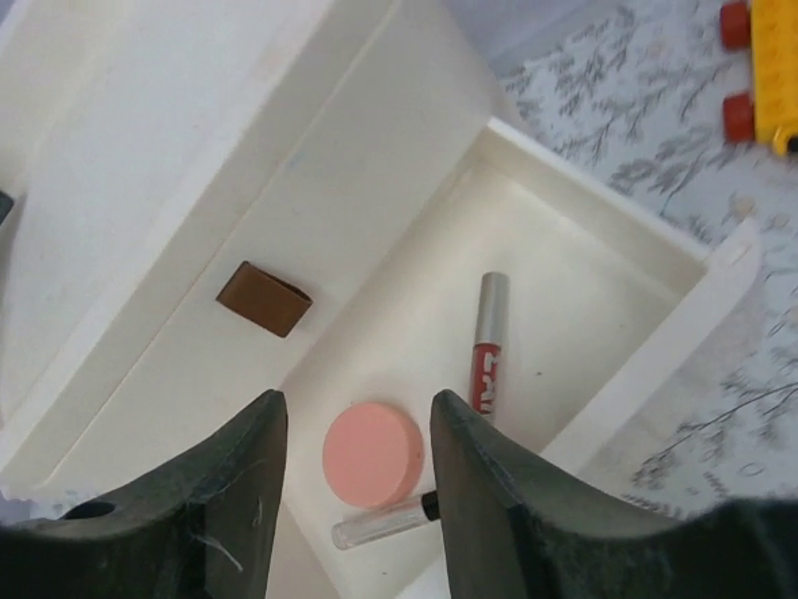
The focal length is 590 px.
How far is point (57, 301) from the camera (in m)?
0.263
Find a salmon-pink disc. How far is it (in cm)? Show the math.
Position in the image: (373, 446)
Edges: (373, 403), (373, 507)
Apparent size = 507 - 403 = 104 px
Real size: about 5.4 cm
Depth = focal length * real size / apparent size = 590 * 5.4 / 104 = 30.6 cm
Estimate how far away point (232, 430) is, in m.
0.113
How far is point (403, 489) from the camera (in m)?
0.295
